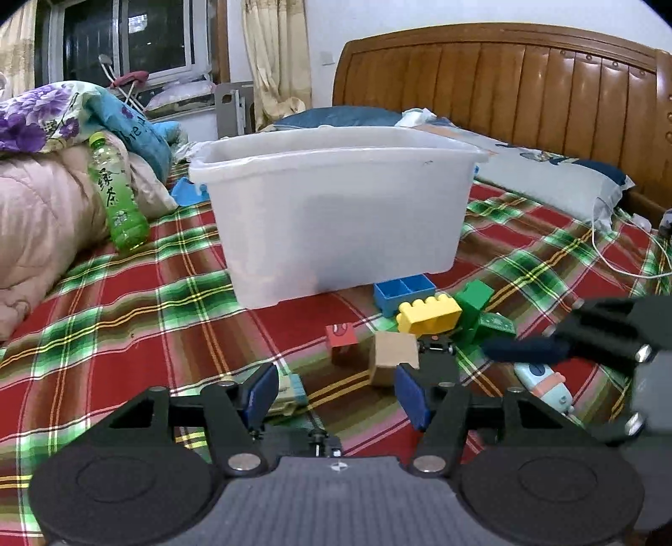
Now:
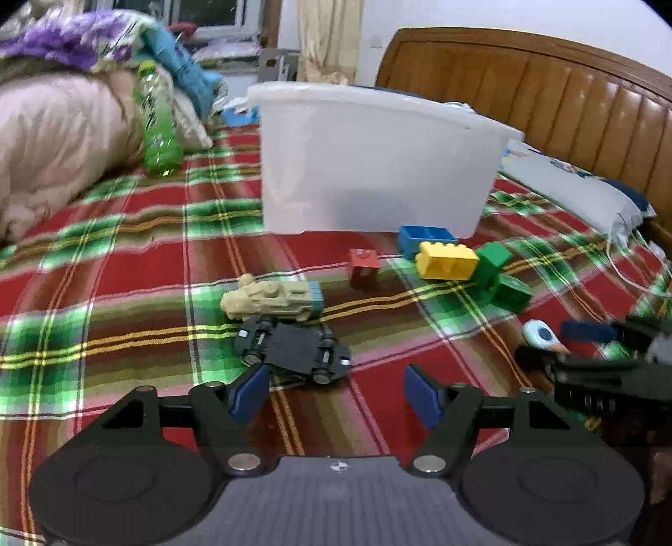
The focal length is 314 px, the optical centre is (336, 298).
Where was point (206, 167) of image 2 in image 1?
[174, 235]
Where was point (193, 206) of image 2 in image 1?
[166, 288]
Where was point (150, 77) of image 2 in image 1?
[101, 150]
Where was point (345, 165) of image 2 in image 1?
[306, 231]
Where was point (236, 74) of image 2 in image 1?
[194, 116]
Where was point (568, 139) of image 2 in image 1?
[533, 124]
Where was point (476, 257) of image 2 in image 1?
[458, 308]
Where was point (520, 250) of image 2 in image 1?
[503, 274]
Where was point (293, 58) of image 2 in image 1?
[248, 89]
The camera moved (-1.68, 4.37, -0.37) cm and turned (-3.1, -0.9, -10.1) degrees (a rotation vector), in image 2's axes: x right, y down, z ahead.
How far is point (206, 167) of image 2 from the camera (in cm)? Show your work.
In image 1: (174, 235)
Lens distortion: too large to triangulate
Depth by eye ≈ 44.2 cm
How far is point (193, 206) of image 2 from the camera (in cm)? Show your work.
In image 1: (166, 288)
Lens distortion: too large to triangulate
Depth by eye ≈ 31.8 cm
